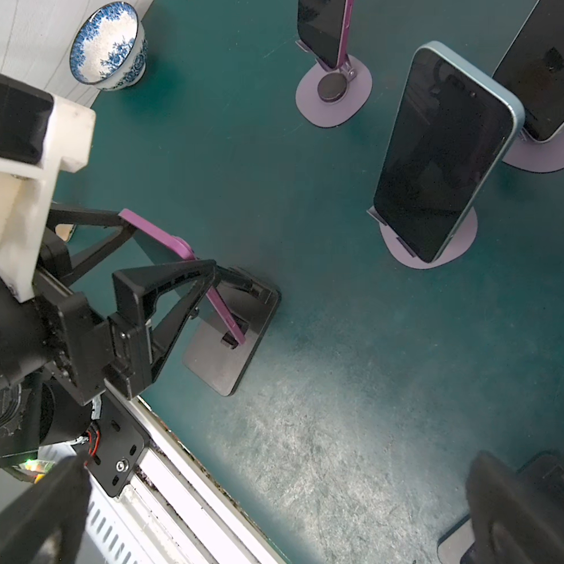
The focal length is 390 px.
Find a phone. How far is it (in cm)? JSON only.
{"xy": [459, 116], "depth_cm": 22.0}
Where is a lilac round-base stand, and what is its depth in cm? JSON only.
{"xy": [532, 157], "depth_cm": 34.6}
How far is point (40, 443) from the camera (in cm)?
37.5
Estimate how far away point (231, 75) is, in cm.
50.8
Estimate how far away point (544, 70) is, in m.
0.278
